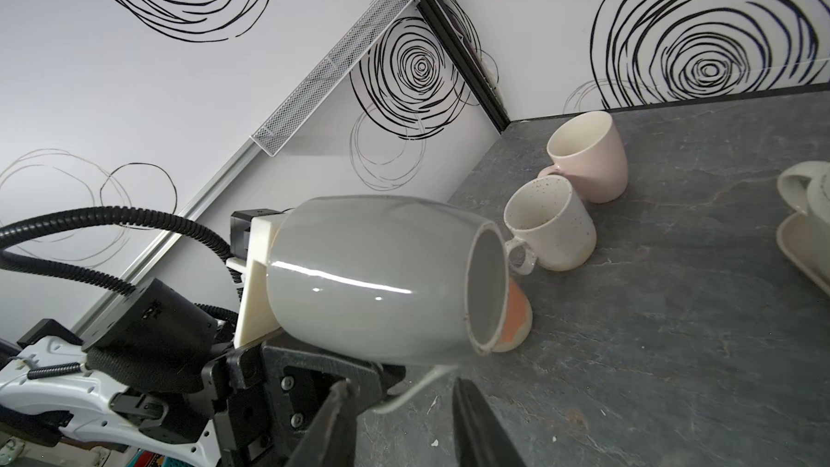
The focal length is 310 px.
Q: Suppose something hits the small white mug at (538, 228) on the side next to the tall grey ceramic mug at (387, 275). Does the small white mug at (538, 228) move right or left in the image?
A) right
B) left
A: A
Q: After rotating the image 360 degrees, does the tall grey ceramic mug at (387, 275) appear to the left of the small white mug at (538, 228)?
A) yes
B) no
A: A
